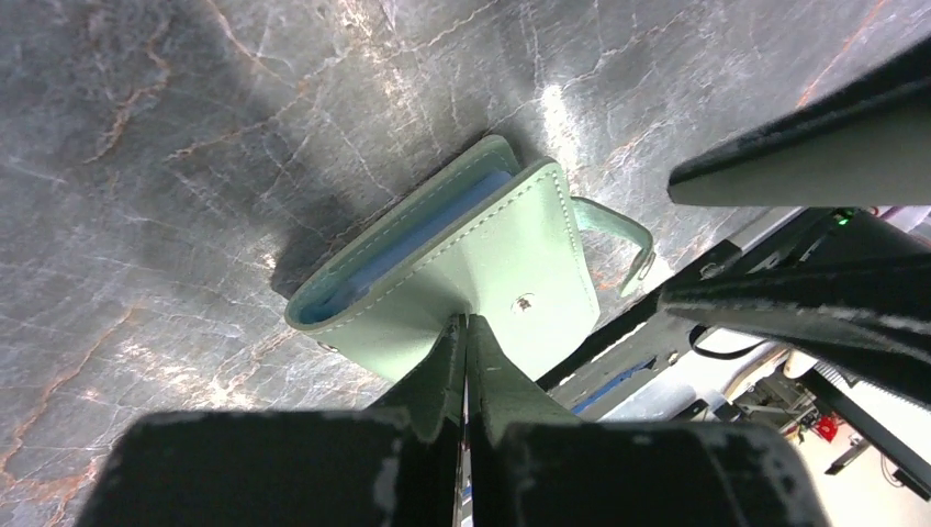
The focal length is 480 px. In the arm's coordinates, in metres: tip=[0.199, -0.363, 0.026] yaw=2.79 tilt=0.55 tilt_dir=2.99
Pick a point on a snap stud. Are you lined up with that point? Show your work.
Snap stud: at (525, 301)
Where the gripper would land: (441, 290)
Offset right in the image: about 0.022 m
Offset up in the image: about -0.001 m
Image right, in the arm's axes = (cos(yaw), sin(yaw)) = (cos(2.79), sin(2.79)) = (-0.939, 0.344)
Image up, in the arm's axes = (-sin(yaw), cos(yaw)) = (-0.344, -0.939)
Move = offset right * image right + offset up * image up = 0.022 * (-0.939, 0.344) + (-0.001) * (-0.344, -0.939) = (-0.020, 0.009) m
Target = tip + move = (0.199, -0.363) + (-0.020, 0.009) = (0.179, -0.354) m
Length of the move = sqrt((-0.020)^2 + 0.009^2) = 0.022 m
Lined up (within 0.02 m)? 0.022 >= 0.02, so no
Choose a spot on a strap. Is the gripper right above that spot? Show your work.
Strap: at (615, 225)
Where the gripper would land: (441, 290)
Offset right in the image: about 0.055 m
Offset up in the image: about 0.019 m
Image right, in the arm's axes = (cos(yaw), sin(yaw)) = (cos(2.79), sin(2.79)) = (-0.939, 0.344)
Image up, in the arm's axes = (-sin(yaw), cos(yaw)) = (-0.344, -0.939)
Move = offset right * image right + offset up * image up = 0.055 * (-0.939, 0.344) + 0.019 * (-0.344, -0.939) = (-0.058, 0.001) m
Target = tip + move = (0.199, -0.363) + (-0.058, 0.001) = (0.141, -0.362) m
Length of the move = sqrt((-0.058)^2 + 0.001^2) = 0.058 m
Lined up (within 0.02 m)? 0.058 >= 0.02, so no
